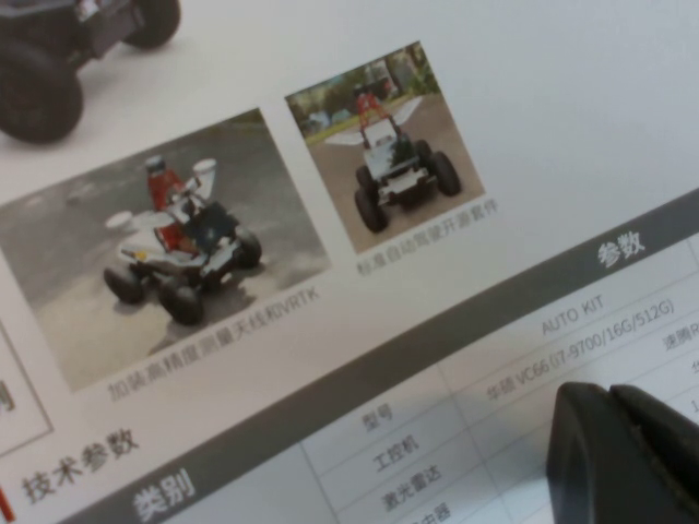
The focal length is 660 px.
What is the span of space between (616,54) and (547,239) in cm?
4.0

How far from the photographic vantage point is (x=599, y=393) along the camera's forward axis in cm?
10.7

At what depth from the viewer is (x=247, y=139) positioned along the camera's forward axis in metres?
0.117

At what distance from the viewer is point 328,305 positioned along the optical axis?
116mm

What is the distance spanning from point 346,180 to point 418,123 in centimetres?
1.8

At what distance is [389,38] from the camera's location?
0.403 feet

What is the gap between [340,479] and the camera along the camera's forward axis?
0.113 meters

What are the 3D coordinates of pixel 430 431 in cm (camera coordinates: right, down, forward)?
(1.5, 2.8, 11.7)

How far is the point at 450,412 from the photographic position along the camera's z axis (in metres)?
0.118

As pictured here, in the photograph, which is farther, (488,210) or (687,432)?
(488,210)

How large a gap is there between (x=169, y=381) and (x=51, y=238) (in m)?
0.030

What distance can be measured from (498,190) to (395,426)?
0.047m

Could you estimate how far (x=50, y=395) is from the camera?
0.350ft

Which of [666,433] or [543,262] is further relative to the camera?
[543,262]

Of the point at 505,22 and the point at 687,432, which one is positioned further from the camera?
the point at 505,22

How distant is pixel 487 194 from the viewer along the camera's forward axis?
0.123m

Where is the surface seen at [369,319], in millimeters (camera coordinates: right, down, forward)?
(4, 9, 117)

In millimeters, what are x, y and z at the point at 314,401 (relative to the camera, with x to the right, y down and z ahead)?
(-5, 22, 114)

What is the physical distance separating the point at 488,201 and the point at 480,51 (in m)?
0.029

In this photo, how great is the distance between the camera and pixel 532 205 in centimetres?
12.4

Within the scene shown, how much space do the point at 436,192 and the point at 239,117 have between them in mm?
38
